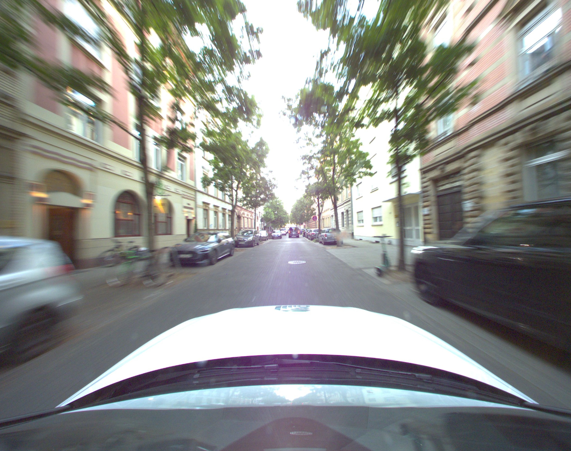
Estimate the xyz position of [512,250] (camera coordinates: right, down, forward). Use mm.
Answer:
(2520, 299, 2414)

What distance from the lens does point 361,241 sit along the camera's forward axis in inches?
769

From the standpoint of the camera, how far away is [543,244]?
2.21 meters

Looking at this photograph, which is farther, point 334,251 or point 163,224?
point 163,224

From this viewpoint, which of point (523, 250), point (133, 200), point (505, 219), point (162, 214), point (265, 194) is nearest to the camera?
point (523, 250)

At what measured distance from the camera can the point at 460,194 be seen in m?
9.01

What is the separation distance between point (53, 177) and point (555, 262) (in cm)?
1230

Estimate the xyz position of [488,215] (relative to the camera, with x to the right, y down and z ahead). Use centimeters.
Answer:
(269, -11, 289)

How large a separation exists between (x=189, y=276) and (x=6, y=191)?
5369mm

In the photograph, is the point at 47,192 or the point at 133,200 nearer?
the point at 47,192

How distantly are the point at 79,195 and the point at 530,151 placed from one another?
51.4 feet

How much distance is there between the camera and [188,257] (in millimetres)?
8747

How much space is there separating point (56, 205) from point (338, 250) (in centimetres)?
1341

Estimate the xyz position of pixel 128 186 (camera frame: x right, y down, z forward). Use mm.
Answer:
(-7991, -1849, 10579)

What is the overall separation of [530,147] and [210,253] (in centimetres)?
1159

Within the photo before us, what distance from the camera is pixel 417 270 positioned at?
4375 mm

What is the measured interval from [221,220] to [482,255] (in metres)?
24.2

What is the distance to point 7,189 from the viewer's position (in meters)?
5.96

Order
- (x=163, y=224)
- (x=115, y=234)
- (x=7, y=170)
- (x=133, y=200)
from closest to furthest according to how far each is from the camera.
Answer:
(x=7, y=170) < (x=115, y=234) < (x=133, y=200) < (x=163, y=224)

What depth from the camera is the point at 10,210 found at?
6.00m

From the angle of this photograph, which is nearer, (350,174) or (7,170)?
(7,170)

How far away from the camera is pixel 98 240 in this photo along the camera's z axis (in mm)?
8891

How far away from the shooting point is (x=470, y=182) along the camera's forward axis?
791 centimetres
